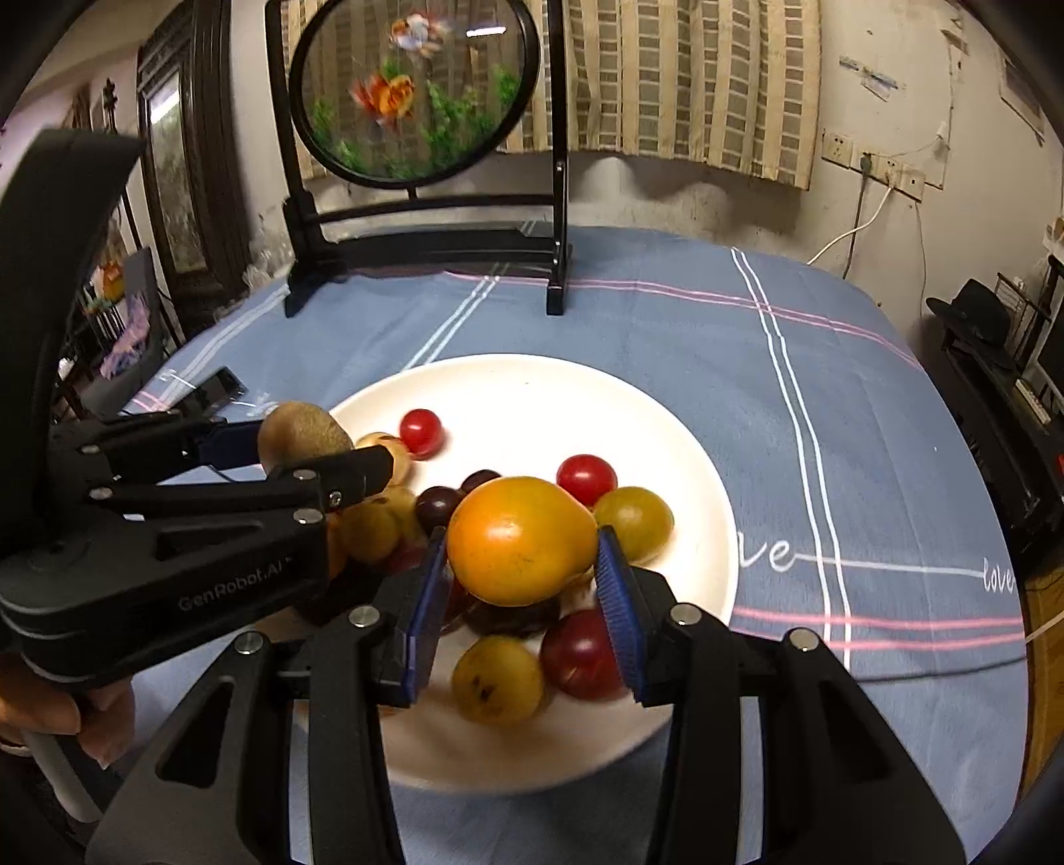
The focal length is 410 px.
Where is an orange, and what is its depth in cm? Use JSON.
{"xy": [519, 535], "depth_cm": 9.8}
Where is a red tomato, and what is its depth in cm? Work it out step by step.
Position in the image: (419, 428)
Opposite edges: (408, 412), (436, 452)
Size in the image = √((436 − 408)² + (452 − 412)²) = 49 px
Physical size ≈ 3.0 cm
Depth = focal length × physical size / size in the image = 410 × 3.0 / 49 = 25.1 cm
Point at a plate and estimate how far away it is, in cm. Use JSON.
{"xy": [511, 412], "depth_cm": 27.3}
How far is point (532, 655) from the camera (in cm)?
14.1
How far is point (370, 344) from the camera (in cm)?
35.8
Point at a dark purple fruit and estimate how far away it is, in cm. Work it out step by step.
Position in the image: (433, 509)
Opposite edges: (422, 528), (445, 487)
Size in the image = √((445 − 422)² + (528 − 487)²) = 47 px
Physical size ≈ 2.2 cm
Depth = focal length × physical size / size in the image = 410 × 2.2 / 47 = 19.2 cm
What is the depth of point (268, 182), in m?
1.069
